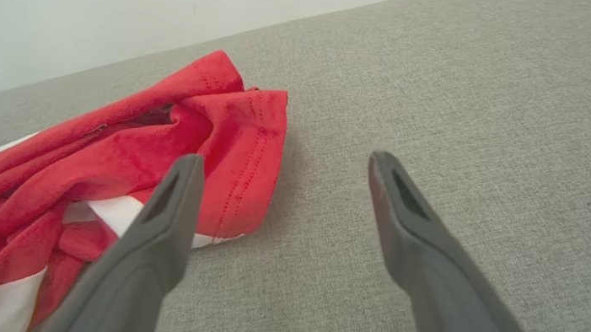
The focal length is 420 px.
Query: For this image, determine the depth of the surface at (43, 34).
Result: 64.3 cm
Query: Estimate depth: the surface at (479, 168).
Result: 22.0 cm
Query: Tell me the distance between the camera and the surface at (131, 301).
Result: 7.1 cm
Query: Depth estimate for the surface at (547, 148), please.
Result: 22.1 cm
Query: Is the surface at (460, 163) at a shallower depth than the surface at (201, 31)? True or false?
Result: True
